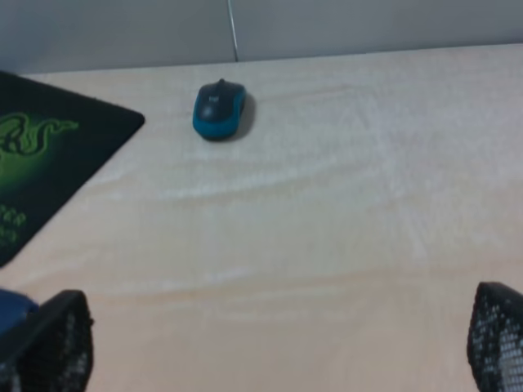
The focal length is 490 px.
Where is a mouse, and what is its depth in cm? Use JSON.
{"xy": [218, 109], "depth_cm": 55.0}
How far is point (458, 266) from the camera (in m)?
0.430
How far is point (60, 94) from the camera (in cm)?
65.4
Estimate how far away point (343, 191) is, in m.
0.499
